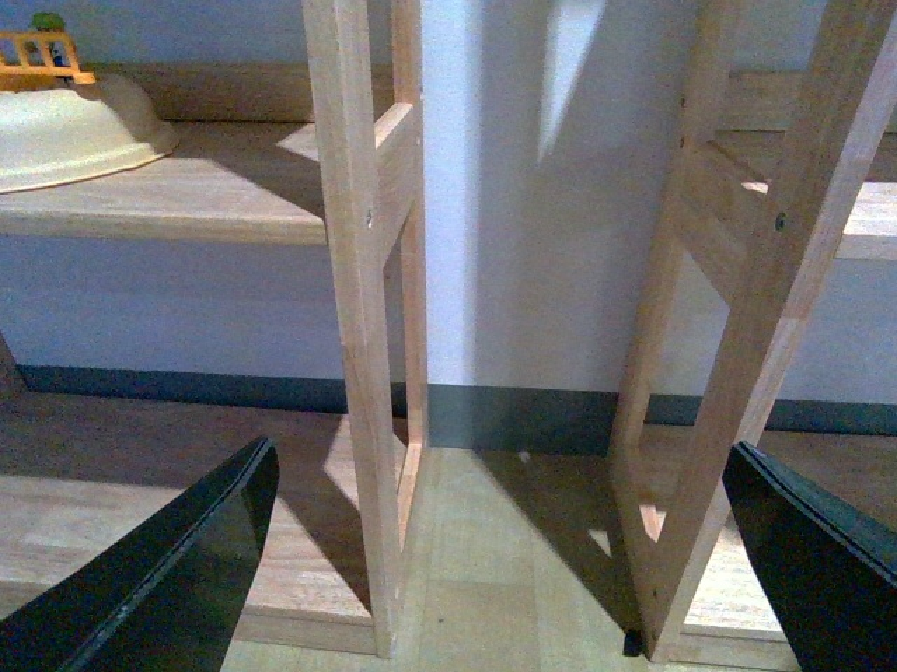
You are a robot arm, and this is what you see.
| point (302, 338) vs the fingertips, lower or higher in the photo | higher |
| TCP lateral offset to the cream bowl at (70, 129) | 0.265 m left |
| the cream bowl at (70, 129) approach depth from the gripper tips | 0.323 m |
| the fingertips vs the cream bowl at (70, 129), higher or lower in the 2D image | lower |
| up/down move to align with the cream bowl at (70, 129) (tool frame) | 0.007 m up |
